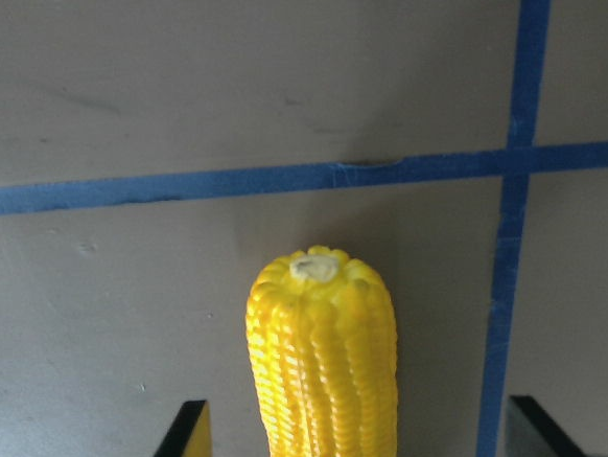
Input: How far away from the viewer does the surface at (148, 289) sit, in cm?
Output: Roughly 18.7 cm.
Input: Which one is closer up, the surface at (368, 231) or the surface at (352, 295)?
Output: Going with the surface at (352, 295).
Input: Please report the distance between the lens and the surface at (48, 383). Answer in cm.
Output: Maybe 20.3 cm.
Input: Which is the more distant of the surface at (91, 86) and the surface at (523, 304)?
Output: The more distant is the surface at (523, 304).
Input: Estimate depth: the surface at (234, 151). Answer in cm.
Output: I'd estimate 16.7 cm.
